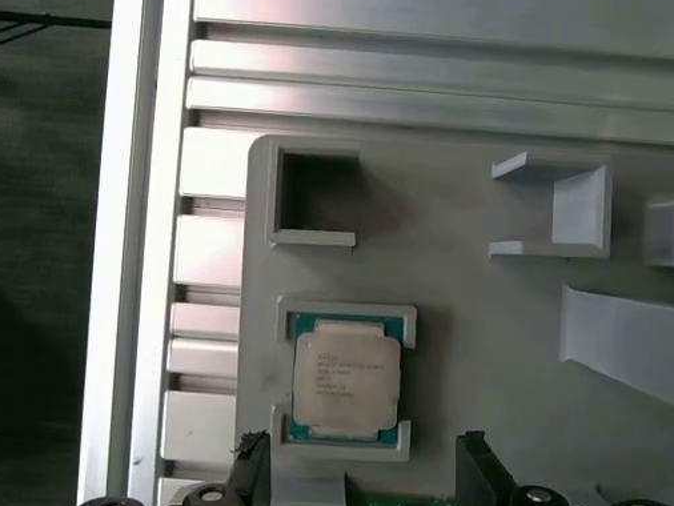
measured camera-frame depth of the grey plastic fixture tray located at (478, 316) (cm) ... 23
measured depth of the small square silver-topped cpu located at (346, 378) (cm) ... 22
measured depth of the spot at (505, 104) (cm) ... 24
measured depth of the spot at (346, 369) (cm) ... 22
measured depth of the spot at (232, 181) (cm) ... 24
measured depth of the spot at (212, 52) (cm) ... 24
